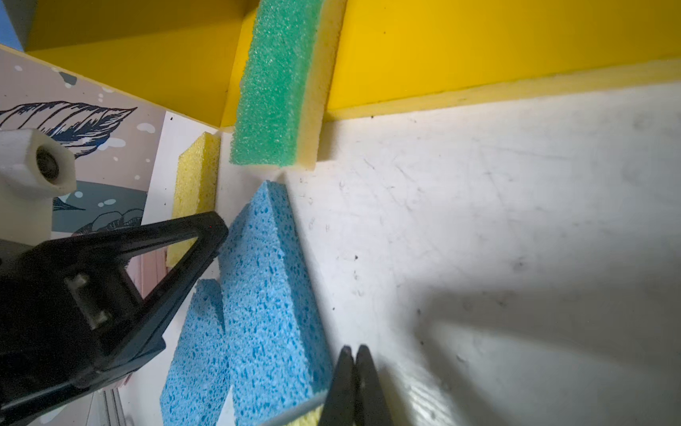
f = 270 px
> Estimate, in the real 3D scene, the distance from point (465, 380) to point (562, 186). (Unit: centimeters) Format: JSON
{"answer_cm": 6.7}
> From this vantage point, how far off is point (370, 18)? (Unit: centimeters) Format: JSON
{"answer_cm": 13.2}
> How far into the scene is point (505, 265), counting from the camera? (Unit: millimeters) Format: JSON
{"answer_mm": 86}
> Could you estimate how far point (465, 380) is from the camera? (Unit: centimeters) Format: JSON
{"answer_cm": 9.1}
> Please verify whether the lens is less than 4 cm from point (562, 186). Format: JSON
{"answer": false}
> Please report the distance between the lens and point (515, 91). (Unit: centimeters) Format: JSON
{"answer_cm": 8.6}
